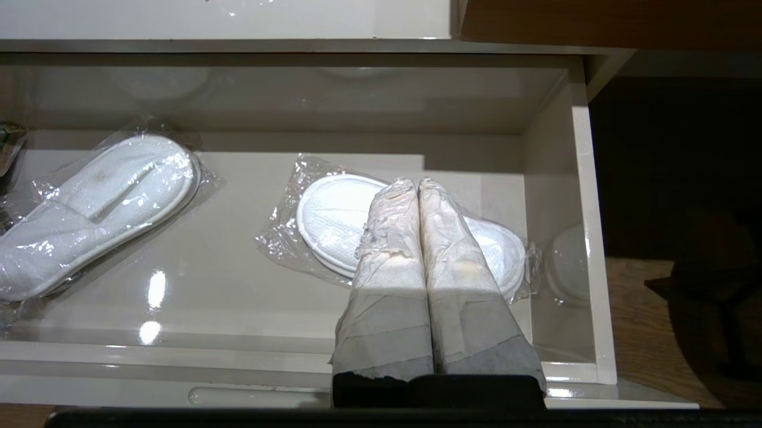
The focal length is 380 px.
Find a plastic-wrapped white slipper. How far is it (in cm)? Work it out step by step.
Position in the image: (136, 183)
Endpoints: (67, 180), (110, 249)
Apparent span = sqrt((110 - 67)^2 + (249 - 180)^2) = 81 px
Physical span: about 9.8 cm
Depth = focal length * physical span / apparent span = 380 * 9.8 / 81 = 46.0 cm
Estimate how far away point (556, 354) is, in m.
0.381
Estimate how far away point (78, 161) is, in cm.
52.1
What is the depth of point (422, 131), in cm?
51.7
